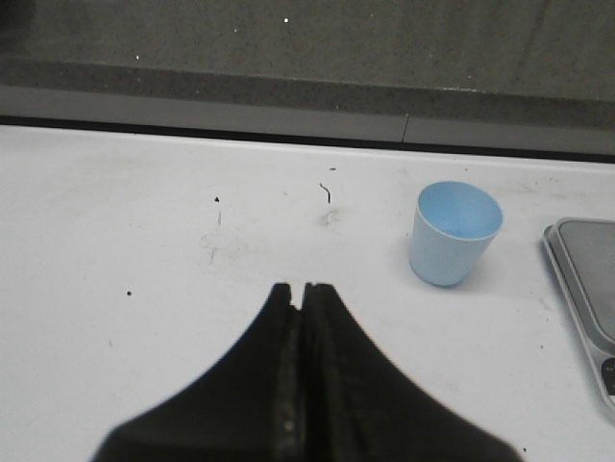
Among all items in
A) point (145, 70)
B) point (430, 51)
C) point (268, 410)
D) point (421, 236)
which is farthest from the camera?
point (430, 51)

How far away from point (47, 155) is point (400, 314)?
452 mm

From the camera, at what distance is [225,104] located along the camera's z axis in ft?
1.901

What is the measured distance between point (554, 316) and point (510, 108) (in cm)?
24.7

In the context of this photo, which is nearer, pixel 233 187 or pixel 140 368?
pixel 140 368

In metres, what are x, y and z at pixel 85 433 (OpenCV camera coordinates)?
(-0.165, 0.165, 0.351)

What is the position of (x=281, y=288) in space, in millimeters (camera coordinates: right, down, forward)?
(-7, 20, 122)

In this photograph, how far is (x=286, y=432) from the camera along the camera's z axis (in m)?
0.063

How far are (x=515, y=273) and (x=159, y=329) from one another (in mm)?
349

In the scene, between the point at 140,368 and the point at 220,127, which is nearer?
the point at 140,368

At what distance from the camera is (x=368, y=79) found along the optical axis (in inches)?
21.80

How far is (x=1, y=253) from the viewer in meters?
0.466

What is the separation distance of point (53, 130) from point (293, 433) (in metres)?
0.646

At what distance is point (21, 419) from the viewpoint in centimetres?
35.6

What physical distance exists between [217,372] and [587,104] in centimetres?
59.8

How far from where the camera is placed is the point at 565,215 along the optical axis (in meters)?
0.543

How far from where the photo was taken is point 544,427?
1.215ft

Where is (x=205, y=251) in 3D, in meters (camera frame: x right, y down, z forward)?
(-0.105, 0.043, 0.479)

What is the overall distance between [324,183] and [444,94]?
17.3 centimetres

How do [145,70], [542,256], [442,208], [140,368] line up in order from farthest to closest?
1. [145,70]
2. [542,256]
3. [442,208]
4. [140,368]

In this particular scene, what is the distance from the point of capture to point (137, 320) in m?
0.420

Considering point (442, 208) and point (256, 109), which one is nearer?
point (442, 208)

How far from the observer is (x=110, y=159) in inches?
22.56
